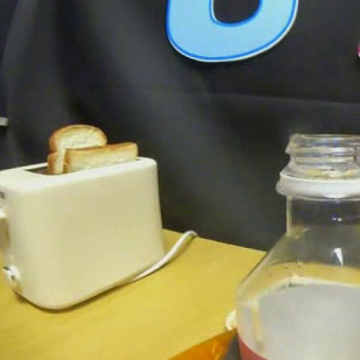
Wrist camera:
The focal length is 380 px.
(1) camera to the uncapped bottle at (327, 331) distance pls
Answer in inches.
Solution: 3.6 in
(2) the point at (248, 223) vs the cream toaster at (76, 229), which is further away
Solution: the point at (248, 223)
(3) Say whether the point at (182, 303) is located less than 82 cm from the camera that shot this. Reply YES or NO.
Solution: YES
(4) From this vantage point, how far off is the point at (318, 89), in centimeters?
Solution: 56.6 cm
